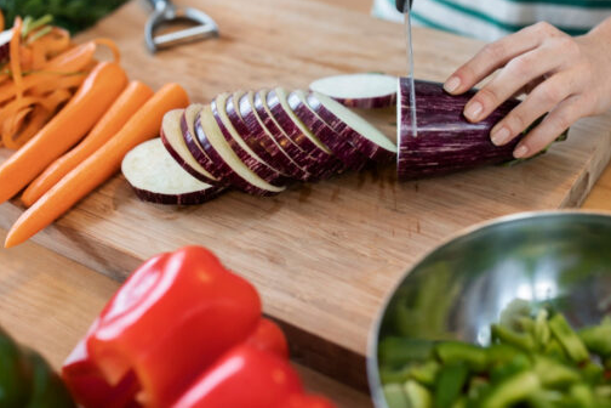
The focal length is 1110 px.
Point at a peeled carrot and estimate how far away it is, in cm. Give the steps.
Location: (97, 164)
Edges: (7, 247), (182, 89)
Apparent size = sqrt((182 - 7)^2 + (247 - 89)^2) = 236 px
Physical size ≈ 18.6 cm
Distance = focal length * physical size / apparent size = 1110 * 18.6 / 236 = 87.5 cm
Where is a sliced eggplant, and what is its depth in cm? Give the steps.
Location: (445, 132)
Edges: (398, 123), (514, 147)
Apparent size = sqrt((514 - 398)^2 + (147 - 123)^2) = 118 px
Physical size ≈ 9.0 cm
Distance = focal length * physical size / apparent size = 1110 * 9.0 / 118 = 84.7 cm
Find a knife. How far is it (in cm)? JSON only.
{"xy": [404, 6], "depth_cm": 87.9}
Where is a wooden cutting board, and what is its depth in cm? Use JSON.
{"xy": [321, 221], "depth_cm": 83.3}
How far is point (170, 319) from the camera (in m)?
0.64
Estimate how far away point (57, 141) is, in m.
0.92
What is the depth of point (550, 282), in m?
0.70
